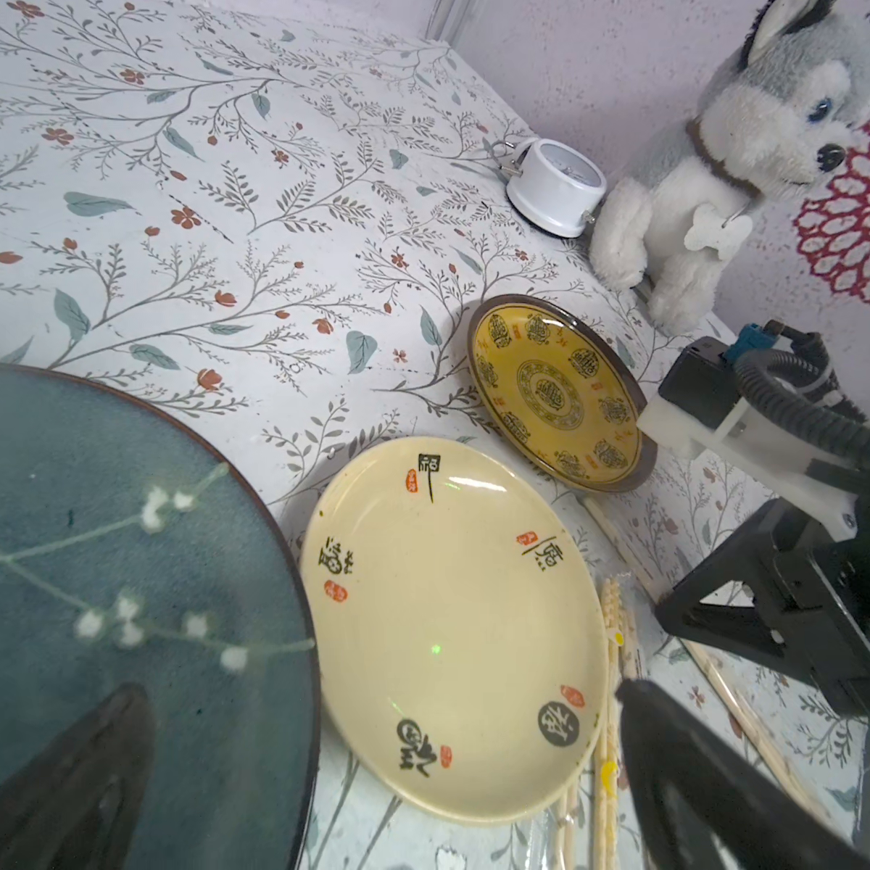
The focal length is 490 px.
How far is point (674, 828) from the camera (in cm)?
7.9
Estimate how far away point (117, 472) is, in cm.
17.5
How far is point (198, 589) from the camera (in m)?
0.171
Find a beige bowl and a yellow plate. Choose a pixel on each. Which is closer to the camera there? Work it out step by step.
Beige bowl: pixel (445, 572), depth ≈ 22.4 cm
Yellow plate: pixel (561, 394), depth ≈ 33.7 cm
Depths: 22.4 < 33.7
Closer to the camera: beige bowl
